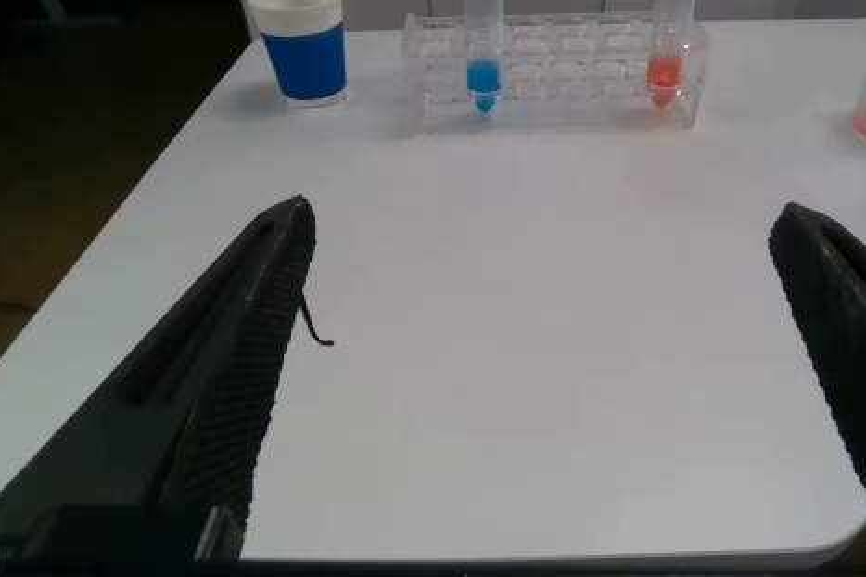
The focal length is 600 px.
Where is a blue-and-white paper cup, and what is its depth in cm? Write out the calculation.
Location: (297, 12)
Opposite edges: (266, 46), (342, 42)
Apparent size = √((342 − 266)² + (46 − 42)²) = 76 px
Physical size ≈ 6.3 cm
Depth = focal length × physical size / apparent size = 600 × 6.3 / 76 = 49.7 cm
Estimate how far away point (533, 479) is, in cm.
26.2
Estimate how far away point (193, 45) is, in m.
2.704
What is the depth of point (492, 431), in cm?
28.1
